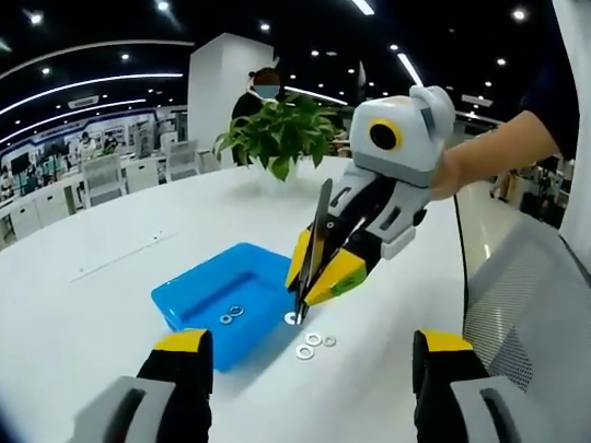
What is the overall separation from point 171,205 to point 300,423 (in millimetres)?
715

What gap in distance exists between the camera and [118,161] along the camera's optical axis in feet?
5.828

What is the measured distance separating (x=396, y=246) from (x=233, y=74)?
3610 millimetres

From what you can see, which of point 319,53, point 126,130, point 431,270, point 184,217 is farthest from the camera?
point 126,130

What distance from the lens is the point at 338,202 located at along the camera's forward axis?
192 millimetres

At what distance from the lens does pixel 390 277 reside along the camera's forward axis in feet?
1.126

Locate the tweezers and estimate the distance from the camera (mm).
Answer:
[314, 245], 154 mm

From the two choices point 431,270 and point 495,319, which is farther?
point 431,270

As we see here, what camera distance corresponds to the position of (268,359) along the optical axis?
0.683 ft

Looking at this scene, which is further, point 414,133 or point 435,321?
point 435,321

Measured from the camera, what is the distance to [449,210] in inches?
26.29

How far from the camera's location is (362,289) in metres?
0.318

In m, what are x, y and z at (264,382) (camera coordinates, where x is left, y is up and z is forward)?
(0.033, -0.153, 0.181)

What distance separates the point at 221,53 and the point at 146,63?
202.0 centimetres

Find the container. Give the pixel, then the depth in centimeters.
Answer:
[204, 289], 28.4 centimeters

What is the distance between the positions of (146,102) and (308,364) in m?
6.029

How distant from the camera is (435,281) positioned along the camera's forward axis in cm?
32.2

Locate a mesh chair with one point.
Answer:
[554, 317]

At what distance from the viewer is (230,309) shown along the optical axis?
27.4cm

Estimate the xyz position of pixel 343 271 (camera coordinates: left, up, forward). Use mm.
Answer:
(-32, -34, 150)
